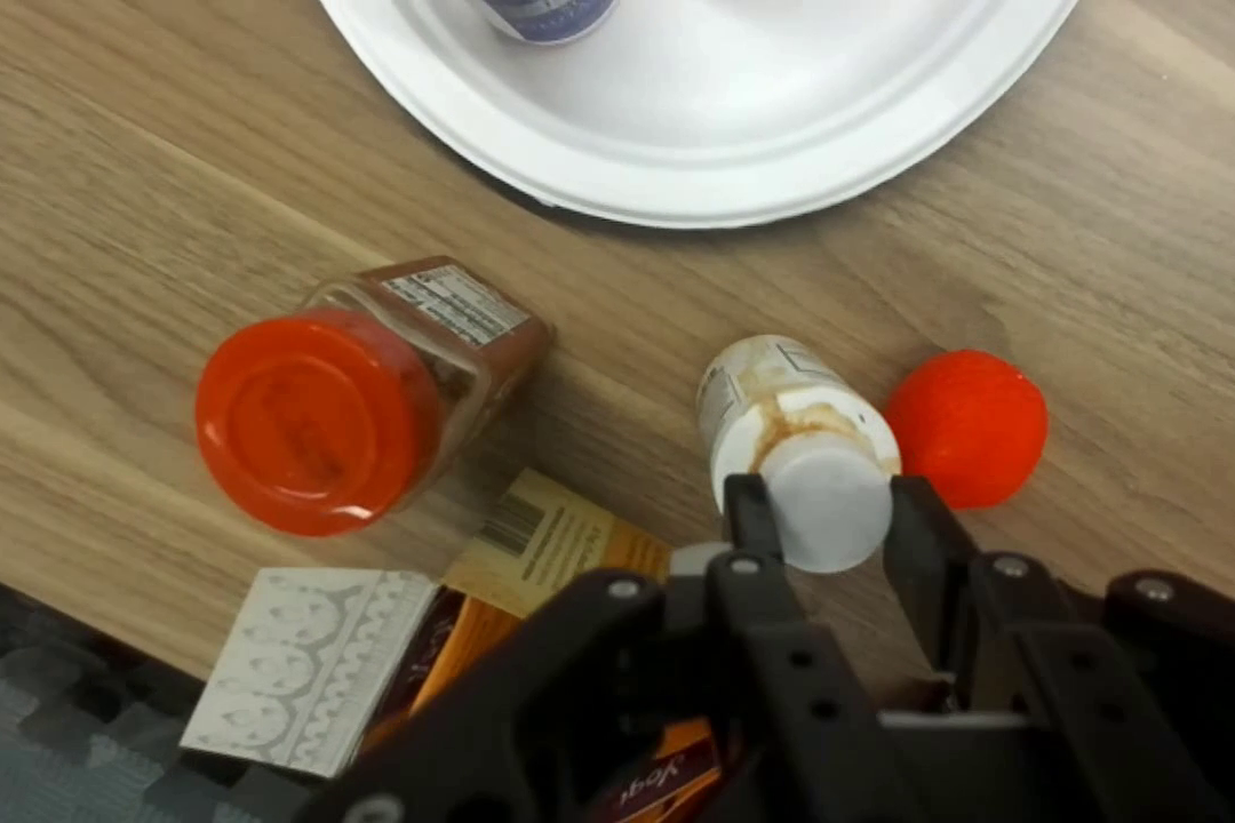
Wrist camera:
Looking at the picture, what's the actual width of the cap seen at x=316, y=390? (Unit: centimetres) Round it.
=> roughly 5 cm
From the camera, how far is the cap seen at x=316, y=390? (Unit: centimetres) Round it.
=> roughly 16 cm
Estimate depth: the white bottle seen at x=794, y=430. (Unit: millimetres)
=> roughly 175 mm
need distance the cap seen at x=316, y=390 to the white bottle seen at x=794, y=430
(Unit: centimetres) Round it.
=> roughly 9 cm
